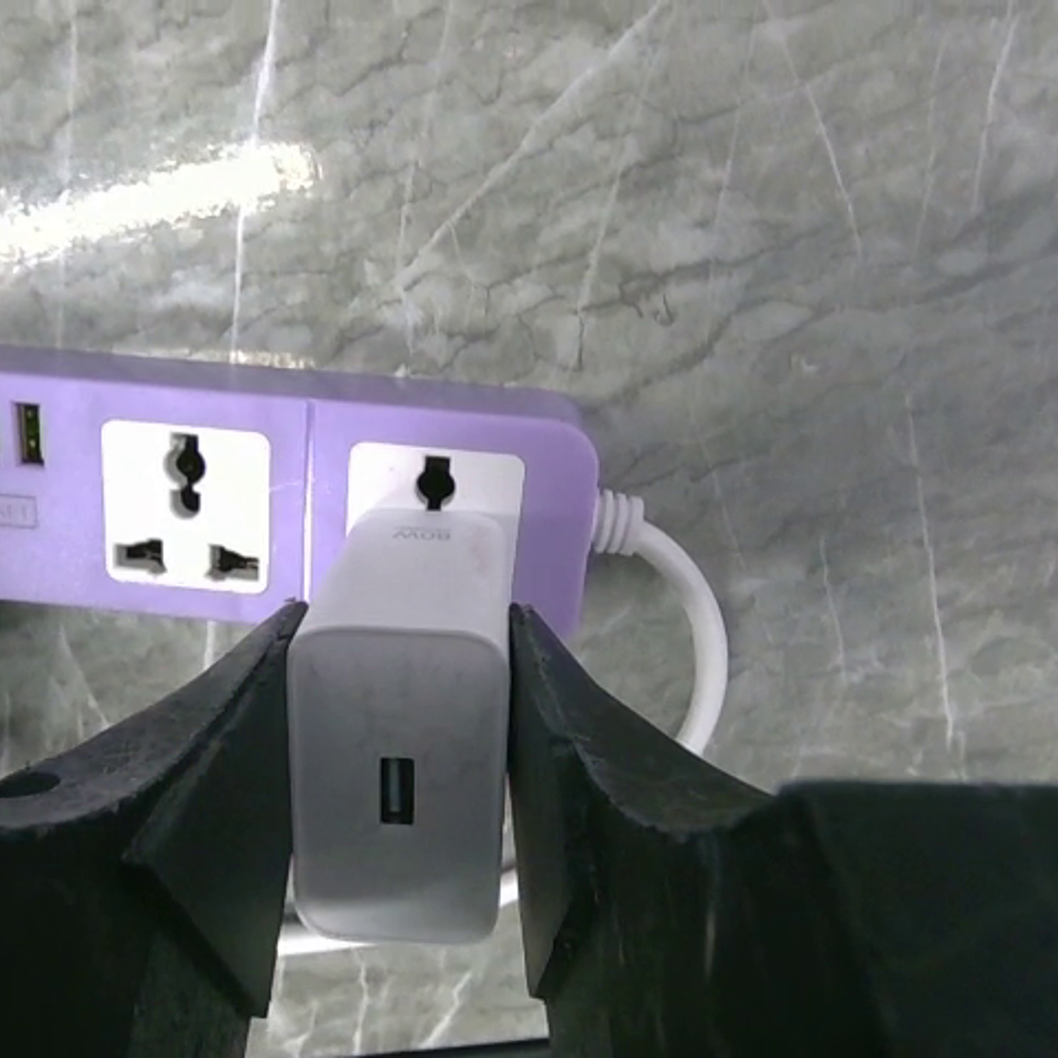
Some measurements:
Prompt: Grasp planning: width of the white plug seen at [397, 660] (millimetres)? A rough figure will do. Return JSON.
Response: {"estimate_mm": 30}

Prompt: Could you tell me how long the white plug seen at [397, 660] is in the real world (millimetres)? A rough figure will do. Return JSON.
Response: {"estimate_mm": 74}

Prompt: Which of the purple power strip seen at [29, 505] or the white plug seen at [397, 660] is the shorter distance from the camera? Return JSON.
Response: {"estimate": "white plug"}

